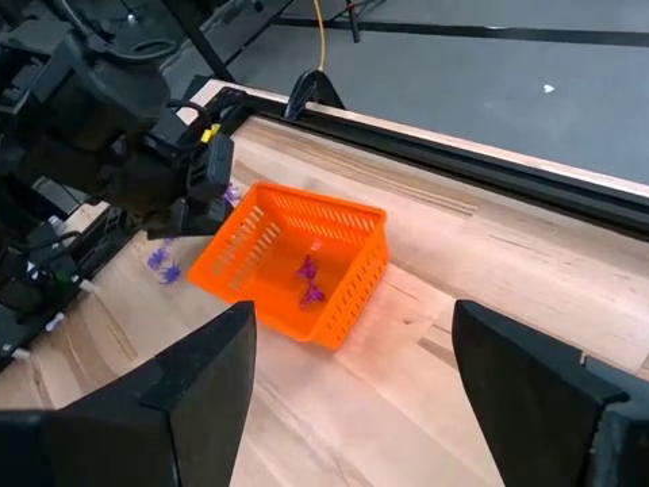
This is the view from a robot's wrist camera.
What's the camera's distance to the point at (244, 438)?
330 mm, roughly.
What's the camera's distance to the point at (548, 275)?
301 mm, roughly.
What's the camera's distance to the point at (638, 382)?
66 mm, roughly.
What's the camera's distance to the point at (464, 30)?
1946 mm, roughly.
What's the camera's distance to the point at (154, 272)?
500 mm, roughly.
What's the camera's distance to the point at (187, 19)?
2342 mm, roughly.
